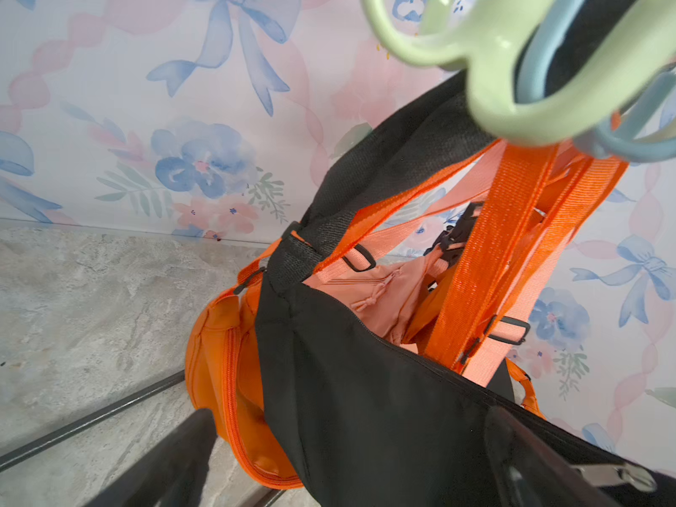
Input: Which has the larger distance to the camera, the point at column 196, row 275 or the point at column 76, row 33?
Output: The point at column 196, row 275 is further.
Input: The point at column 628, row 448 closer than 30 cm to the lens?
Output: no
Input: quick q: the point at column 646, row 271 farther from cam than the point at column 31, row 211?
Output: yes
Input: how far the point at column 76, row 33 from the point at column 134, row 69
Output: Best guess: 5.2 cm.
